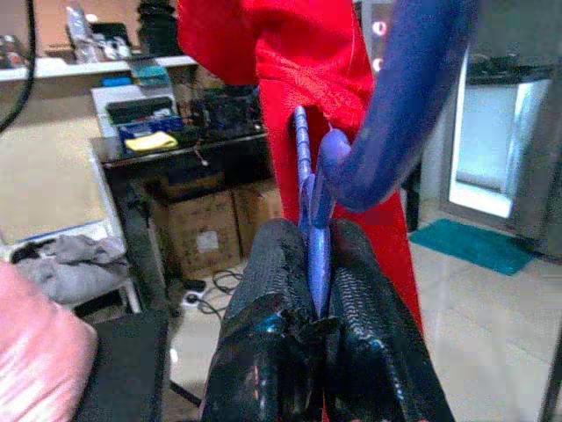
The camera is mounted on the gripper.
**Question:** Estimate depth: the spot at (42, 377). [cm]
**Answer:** 59.3 cm.

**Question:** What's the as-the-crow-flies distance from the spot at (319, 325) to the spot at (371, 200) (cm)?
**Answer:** 2.3 cm.

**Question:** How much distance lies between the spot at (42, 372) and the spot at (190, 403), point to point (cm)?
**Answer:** 45.5 cm.

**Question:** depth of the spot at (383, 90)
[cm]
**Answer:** 5.5 cm.

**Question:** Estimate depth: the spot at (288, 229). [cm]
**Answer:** 8.4 cm.

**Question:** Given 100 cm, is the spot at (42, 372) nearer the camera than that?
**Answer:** Yes.

